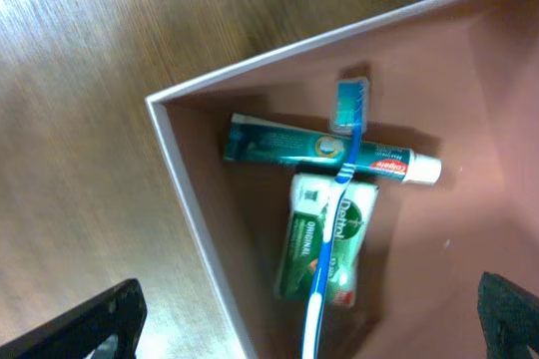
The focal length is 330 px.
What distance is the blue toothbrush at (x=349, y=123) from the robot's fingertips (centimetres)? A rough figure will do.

15

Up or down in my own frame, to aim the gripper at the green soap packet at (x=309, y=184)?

down

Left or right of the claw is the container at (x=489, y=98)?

right

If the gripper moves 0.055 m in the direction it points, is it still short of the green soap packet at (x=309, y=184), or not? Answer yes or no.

Yes.

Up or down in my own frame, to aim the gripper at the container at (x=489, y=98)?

up

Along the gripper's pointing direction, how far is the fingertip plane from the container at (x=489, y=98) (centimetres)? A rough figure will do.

15

